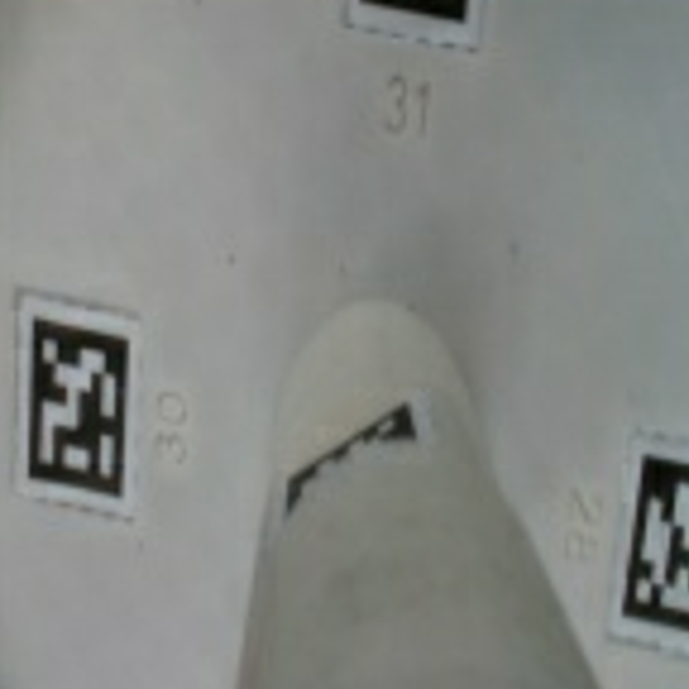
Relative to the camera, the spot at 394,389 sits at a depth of 10.3 centimeters.
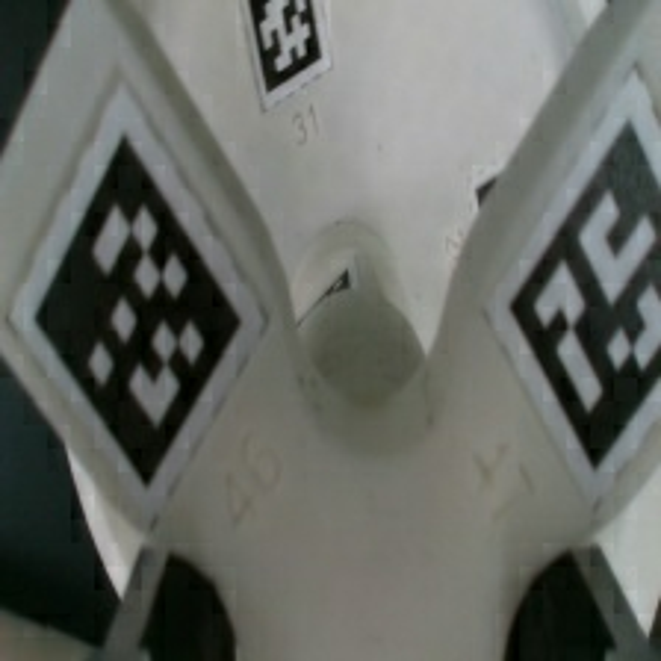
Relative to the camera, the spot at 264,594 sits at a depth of 7.0 centimeters.
